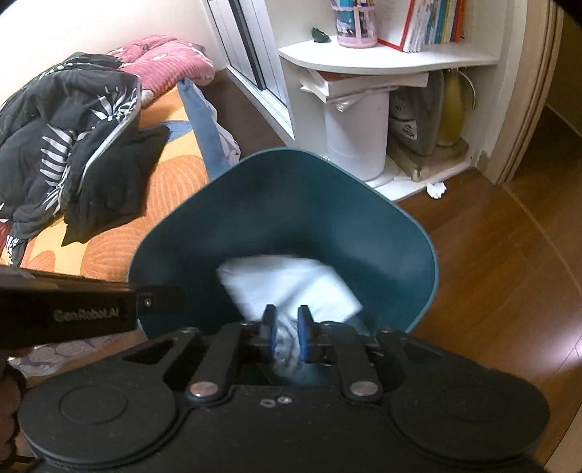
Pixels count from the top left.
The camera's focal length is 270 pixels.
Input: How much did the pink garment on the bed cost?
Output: I can't tell the price of the pink garment from a photo.
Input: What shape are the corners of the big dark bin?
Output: Rounded
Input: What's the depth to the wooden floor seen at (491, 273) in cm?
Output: About 59.0 centimeters
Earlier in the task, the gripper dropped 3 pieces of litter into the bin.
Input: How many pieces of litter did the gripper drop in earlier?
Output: 3 pieces
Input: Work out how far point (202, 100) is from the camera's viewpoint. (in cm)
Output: About 51.5 centimeters
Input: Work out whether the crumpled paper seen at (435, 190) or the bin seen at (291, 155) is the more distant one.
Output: The crumpled paper
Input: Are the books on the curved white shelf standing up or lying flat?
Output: Standing upright
